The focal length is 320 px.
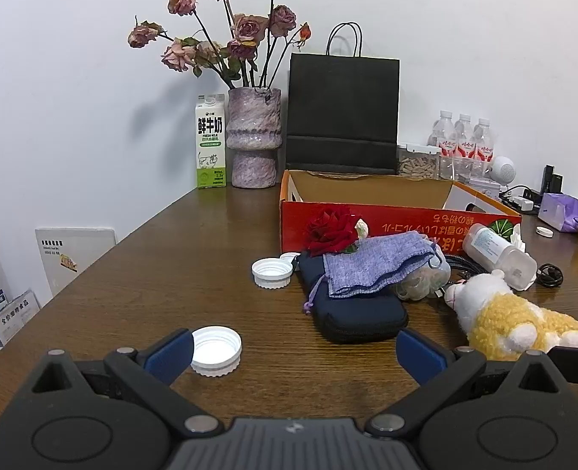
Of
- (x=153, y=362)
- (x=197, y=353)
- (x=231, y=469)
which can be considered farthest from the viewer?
(x=197, y=353)

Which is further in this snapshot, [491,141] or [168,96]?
[168,96]

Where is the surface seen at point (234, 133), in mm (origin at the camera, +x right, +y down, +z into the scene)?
(-126, -236, 707)

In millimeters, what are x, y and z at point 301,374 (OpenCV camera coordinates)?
(8, 96, 206)

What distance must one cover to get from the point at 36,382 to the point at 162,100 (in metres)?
0.895

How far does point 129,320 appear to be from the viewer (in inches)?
10.04

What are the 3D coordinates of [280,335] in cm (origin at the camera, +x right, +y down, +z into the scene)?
(-0.7, 8.1, 24.7)

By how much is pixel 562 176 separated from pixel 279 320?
106.9 centimetres

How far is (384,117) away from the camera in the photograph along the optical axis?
2.184 feet

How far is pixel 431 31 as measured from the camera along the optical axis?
0.669m

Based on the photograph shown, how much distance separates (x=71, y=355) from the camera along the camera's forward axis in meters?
0.202

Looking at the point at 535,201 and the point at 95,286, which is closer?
the point at 95,286

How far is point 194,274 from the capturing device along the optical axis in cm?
34.3

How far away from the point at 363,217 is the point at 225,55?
1.760 feet

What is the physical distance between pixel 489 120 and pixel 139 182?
1.043 metres

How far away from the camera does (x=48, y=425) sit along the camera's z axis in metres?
0.044

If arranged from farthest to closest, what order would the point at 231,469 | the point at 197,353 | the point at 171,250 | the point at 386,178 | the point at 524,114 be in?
the point at 524,114, the point at 386,178, the point at 171,250, the point at 197,353, the point at 231,469

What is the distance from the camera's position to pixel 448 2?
2.054 ft

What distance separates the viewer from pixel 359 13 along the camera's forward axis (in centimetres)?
67.6

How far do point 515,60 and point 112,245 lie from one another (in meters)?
1.406

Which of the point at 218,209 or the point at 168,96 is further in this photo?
the point at 168,96

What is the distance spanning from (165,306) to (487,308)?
273 mm

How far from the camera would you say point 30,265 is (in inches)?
40.81
